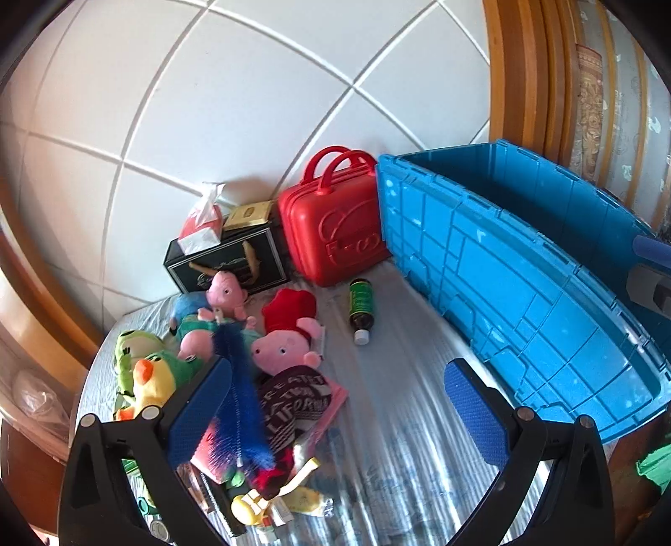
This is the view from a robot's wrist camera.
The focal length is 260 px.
Is point (543, 249) set back farther from the camera than point (514, 178)? Answer yes or no. no
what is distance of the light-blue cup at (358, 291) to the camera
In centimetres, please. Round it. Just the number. not found
At which pixel can you see a pig plush, and how far away, in centimetres? (285, 349), 42 cm
What distance separates the red hard case from the camera in centimetres? Round it. Just the number. 51
how far away is the fuzzy blue brush from the camera in this shot
In centimetres, please. Round it. Just the number. 27
